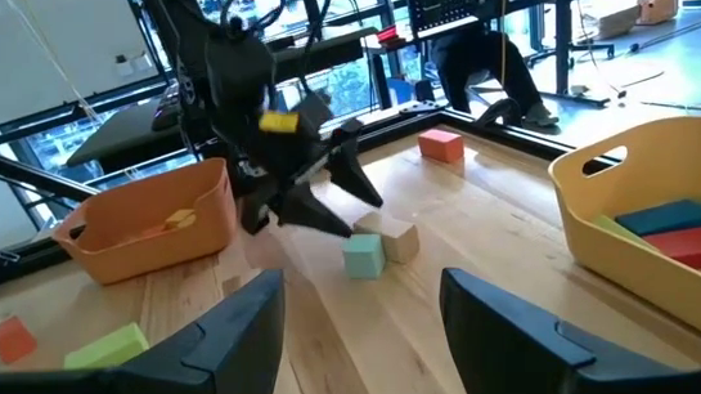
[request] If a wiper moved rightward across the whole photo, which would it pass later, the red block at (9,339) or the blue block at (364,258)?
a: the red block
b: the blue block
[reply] b: the blue block
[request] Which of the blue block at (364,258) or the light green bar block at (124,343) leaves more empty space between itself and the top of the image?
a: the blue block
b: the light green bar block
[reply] b: the light green bar block
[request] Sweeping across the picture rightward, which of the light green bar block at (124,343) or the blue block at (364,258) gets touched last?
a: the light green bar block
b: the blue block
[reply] b: the blue block
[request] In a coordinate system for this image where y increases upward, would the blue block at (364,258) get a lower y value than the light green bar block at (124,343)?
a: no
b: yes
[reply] a: no
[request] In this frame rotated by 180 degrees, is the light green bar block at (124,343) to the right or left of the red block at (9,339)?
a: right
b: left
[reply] b: left
